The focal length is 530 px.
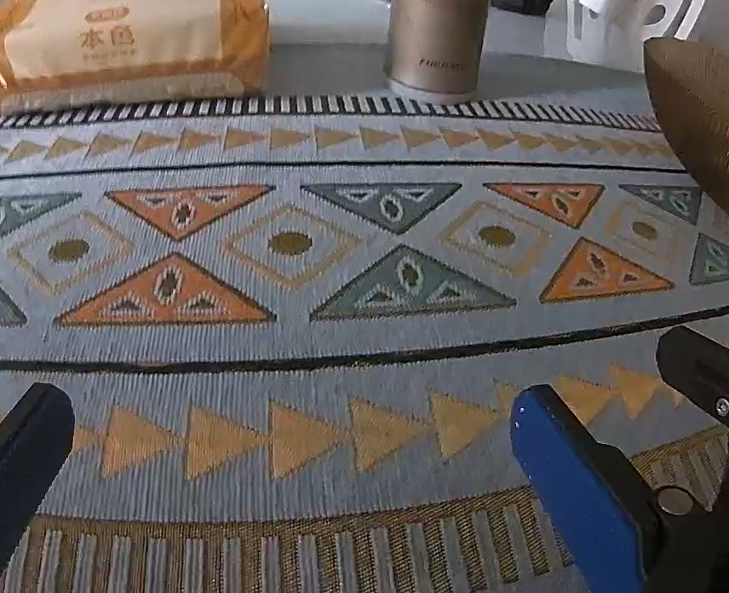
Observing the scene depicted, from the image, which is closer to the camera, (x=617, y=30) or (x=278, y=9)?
(x=278, y=9)

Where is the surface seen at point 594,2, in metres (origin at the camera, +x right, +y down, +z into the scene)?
(0.471, -0.545, 0.831)

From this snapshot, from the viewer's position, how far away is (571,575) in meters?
0.14

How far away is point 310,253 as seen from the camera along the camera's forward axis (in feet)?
0.73

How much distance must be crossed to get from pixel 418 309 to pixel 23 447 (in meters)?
0.15

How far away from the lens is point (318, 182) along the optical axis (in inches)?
10.29

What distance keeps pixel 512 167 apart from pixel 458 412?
175mm

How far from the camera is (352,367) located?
0.18m

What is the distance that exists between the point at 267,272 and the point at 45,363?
0.10 meters

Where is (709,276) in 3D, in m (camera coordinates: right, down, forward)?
(0.195, -0.005, 0.248)

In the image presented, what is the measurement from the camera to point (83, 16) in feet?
0.81

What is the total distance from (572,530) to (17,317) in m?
0.20

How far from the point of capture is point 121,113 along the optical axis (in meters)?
0.29

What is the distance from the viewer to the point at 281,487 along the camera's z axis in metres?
0.15

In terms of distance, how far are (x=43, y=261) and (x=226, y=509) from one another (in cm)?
13.8

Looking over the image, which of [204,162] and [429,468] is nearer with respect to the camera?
[429,468]

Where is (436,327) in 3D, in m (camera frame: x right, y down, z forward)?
(0.028, 0.012, 0.203)

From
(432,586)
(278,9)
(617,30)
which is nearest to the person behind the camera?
(432,586)

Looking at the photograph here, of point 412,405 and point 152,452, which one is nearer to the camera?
point 152,452

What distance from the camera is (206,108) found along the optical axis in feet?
1.01

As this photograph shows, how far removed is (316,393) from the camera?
0.17 meters

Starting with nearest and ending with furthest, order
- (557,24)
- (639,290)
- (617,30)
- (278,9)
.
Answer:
(639,290)
(278,9)
(557,24)
(617,30)

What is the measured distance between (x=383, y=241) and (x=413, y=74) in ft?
0.53
